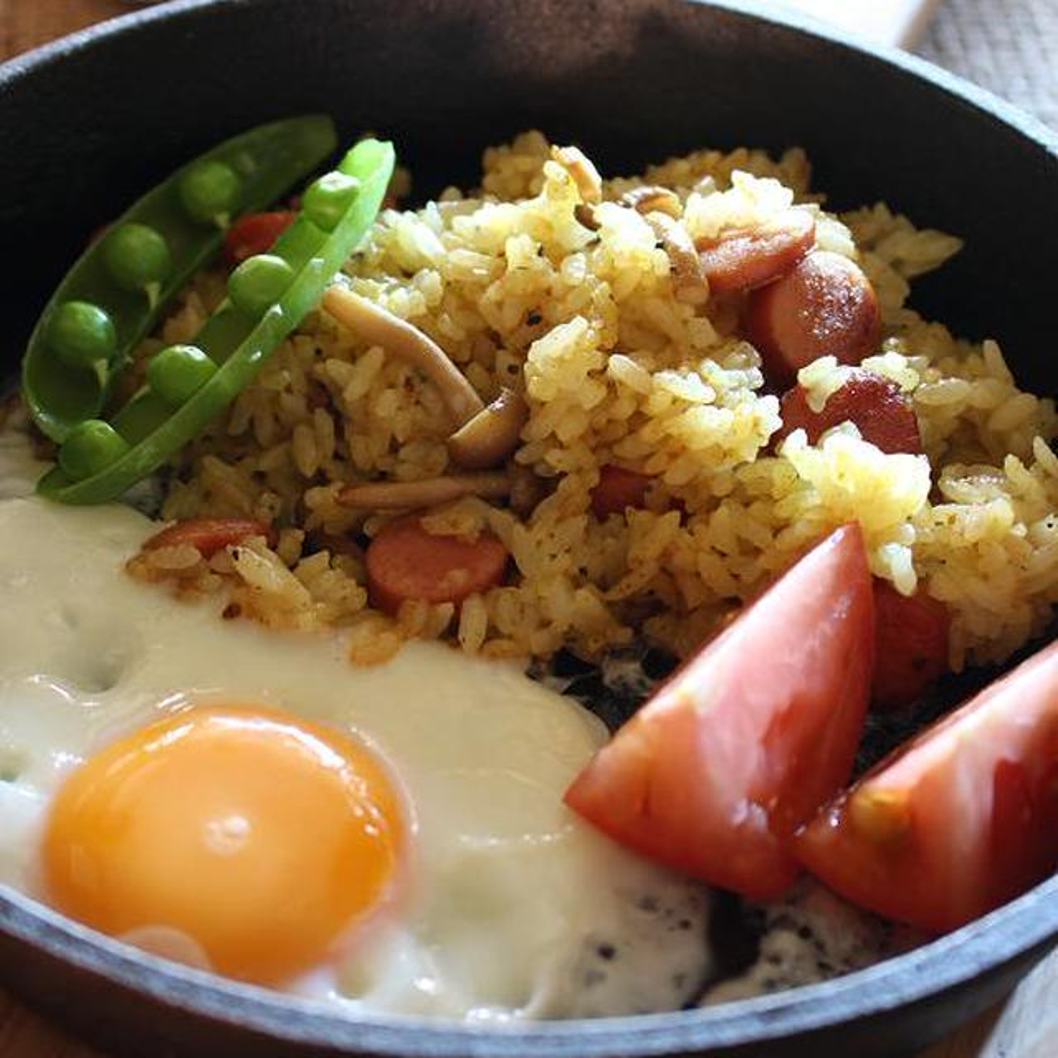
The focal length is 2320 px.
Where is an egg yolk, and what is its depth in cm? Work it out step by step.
Position in the image: (228, 837)
Edge pixels: (47, 837), (400, 840)
Apparent size = √((400 − 47)² + (840 − 837)²) = 353 px
Real size ≈ 4.4 cm
Distance = focal length × real size / apparent size = 2320 × 4.4 / 353 = 28.9 cm
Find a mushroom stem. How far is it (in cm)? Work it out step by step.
Position in the image: (424, 491)
Edge pixels: (338, 500), (509, 483)
Apparent size = √((509 − 338)² + (500 − 483)²) = 172 px
Real size ≈ 2.5 cm
Distance = focal length × real size / apparent size = 2320 × 2.5 / 172 = 33.7 cm
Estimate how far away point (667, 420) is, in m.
0.322
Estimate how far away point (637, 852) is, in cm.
29.3
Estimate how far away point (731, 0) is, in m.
0.376
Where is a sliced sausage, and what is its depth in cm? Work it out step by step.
Position in the image: (858, 410)
Edge pixels: (779, 407), (916, 419)
Apparent size = √((916 − 779)² + (419 − 407)²) = 138 px
Real size ≈ 2.0 cm
Distance = focal length × real size / apparent size = 2320 × 2.0 / 138 = 33.6 cm
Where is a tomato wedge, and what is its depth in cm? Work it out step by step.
Position in the image: (748, 729)
Edge pixels: (655, 858), (867, 567)
Apparent size = √((867 − 655)² + (858 − 567)²) = 360 px
Real size ≈ 4.5 cm
Distance = focal length × real size / apparent size = 2320 × 4.5 / 360 = 29.0 cm
